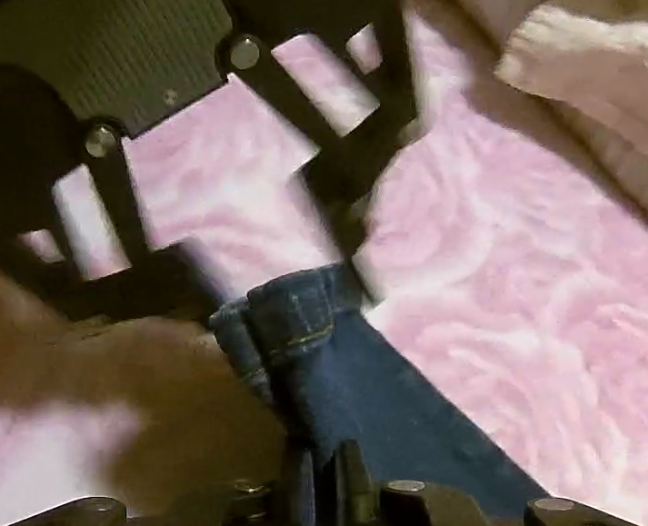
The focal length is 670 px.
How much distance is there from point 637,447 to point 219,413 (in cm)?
19.4

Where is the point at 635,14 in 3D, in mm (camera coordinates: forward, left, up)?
(406, -213, 171)

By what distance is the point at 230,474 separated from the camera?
206mm

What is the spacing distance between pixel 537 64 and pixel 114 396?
0.355m

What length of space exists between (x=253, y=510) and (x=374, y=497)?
0.019 metres

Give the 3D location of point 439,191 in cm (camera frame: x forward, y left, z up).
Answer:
(35.1, -6.0, 3.8)

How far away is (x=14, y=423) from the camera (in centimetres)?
18.6

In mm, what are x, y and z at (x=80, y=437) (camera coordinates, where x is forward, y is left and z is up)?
(192, 74, -53)

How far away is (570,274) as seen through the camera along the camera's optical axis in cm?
35.0

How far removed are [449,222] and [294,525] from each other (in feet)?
0.857

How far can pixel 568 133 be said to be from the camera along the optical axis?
1.546 feet

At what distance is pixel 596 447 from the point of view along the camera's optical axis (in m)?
0.273

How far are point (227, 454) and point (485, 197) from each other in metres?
0.218

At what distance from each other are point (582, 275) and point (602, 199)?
0.099 meters

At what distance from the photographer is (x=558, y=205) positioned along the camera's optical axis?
0.393m

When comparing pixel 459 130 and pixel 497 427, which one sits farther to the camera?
pixel 459 130

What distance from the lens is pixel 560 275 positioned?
344 millimetres

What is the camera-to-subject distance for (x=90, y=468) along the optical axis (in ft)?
0.613

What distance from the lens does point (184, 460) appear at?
0.664 ft
